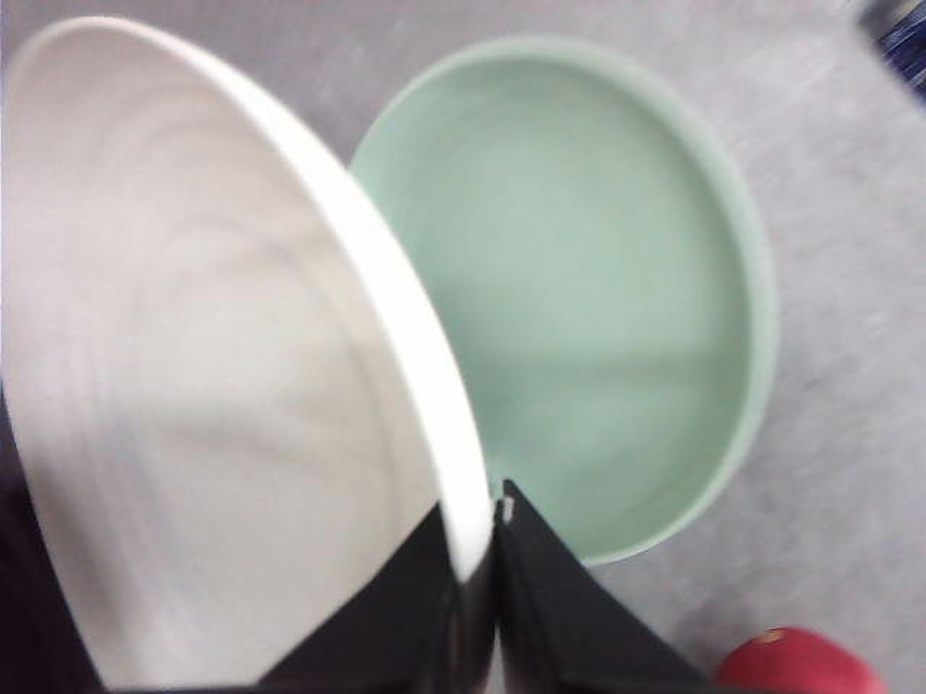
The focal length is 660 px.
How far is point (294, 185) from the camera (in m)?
0.139
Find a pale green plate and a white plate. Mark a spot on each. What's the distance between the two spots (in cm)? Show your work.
Pale green plate: at (570, 216), depth ~ 25.9 cm
White plate: at (236, 398), depth ~ 16.7 cm
Difference across the image ~ 11.7 cm
Depth difference = 25.9 - 16.7 = 9.2 cm
Straight-line distance = sqrt(difference across the image**2 + depth difference**2) = sqrt(11.7**2 + 9.2**2) = 14.9 cm
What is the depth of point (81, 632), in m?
0.215
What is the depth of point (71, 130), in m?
0.158
